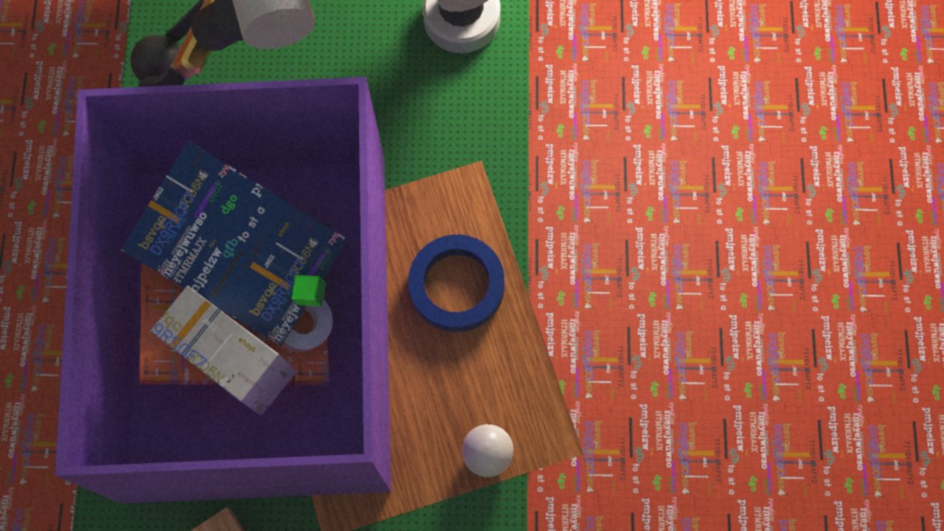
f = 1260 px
what depth is the box located at (224, 350) at
In this image, the depth of the box located at (224, 350) is roughly 124 cm.
Distance, the box located at (224, 350) to the book located at (232, 242)?
The distance separating the box located at (224, 350) and the book located at (232, 242) is roughly 13 cm.
Report the depth value at the book located at (232, 242).
The book located at (232, 242) is at a depth of 131 cm.
Could you tell me how far apart the surface at (664, 383) and the block located at (308, 290) really are?
Going straight from the surface at (664, 383) to the block located at (308, 290) covers 98 cm.
The ball located at (153, 55) vs the surface at (855, 375), which is nearer the lens?
Between the ball located at (153, 55) and the surface at (855, 375), the one that comes first in depth is the ball located at (153, 55).
Judging by depth only, is the block located at (308, 290) nearer to the viewer than the surface at (743, 265)?
Yes
